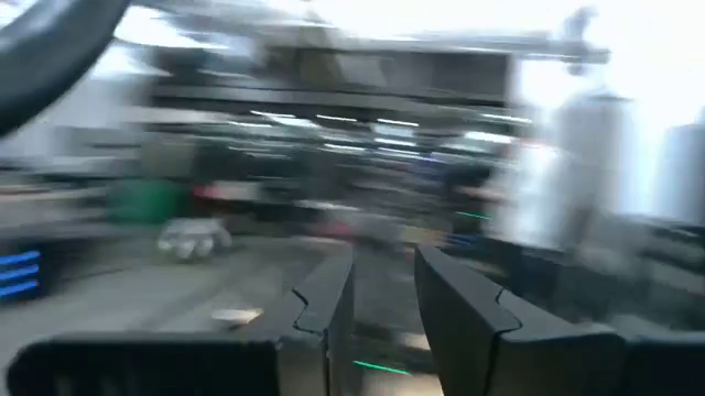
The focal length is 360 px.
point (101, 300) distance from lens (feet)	9.7
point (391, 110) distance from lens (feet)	13.2
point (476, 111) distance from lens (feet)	12.4
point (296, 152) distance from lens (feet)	13.5
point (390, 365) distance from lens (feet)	2.5
